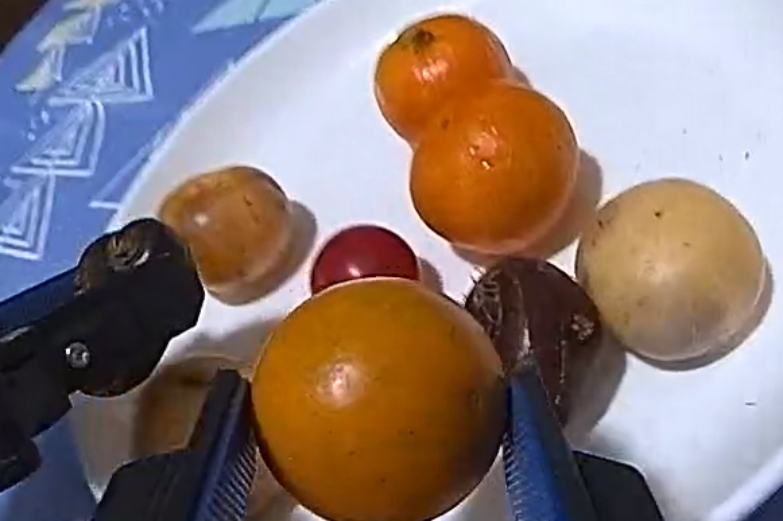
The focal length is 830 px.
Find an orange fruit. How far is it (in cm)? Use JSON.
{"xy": [379, 381], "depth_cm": 10.7}
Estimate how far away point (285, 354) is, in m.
0.11
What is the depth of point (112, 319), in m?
0.17
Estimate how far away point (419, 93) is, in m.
0.25
